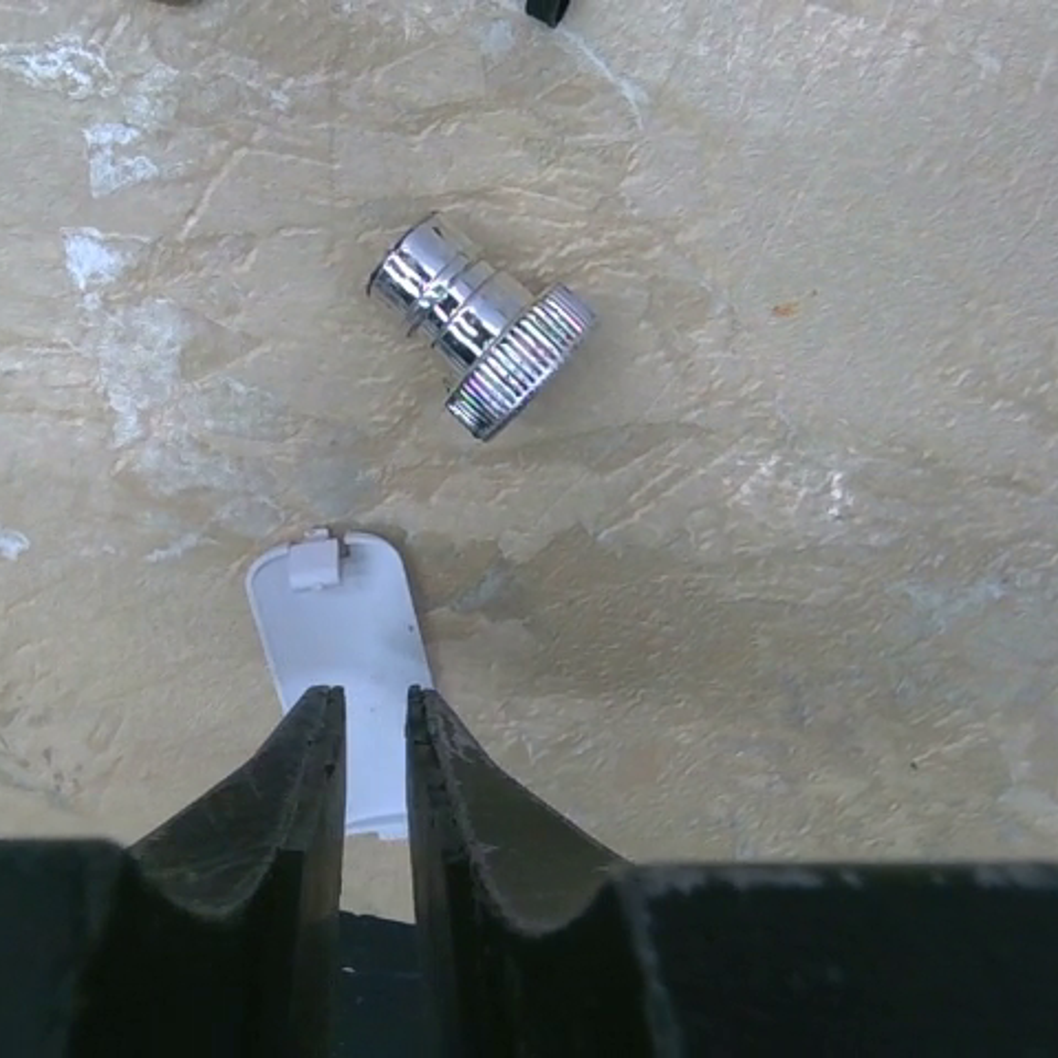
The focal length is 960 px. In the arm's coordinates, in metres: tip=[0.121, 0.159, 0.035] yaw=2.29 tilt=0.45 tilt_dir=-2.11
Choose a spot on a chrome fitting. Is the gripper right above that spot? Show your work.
Chrome fitting: at (503, 336)
Where the gripper would land: (395, 644)
Error right in the image ≈ 0.017 m
Error up in the image ≈ 0.058 m
Image right, in the arm's axes = (cos(yaw), sin(yaw)) = (cos(2.29), sin(2.29)) = (-0.659, 0.752)
Image up, in the arm's axes = (-sin(yaw), cos(yaw)) = (-0.752, -0.659)
Move = error right × image right + error up × image up = 0.017 × (-0.659, 0.752) + 0.058 × (-0.752, -0.659) = (-0.055, -0.025) m
New position = tip + move = (0.121, 0.159) + (-0.055, -0.025) = (0.066, 0.134) m
Length of the move = √((-0.055)² + (-0.025)²) = 0.060 m
Lined up (within 0.02 m)? 0.060 ≥ 0.02, so no
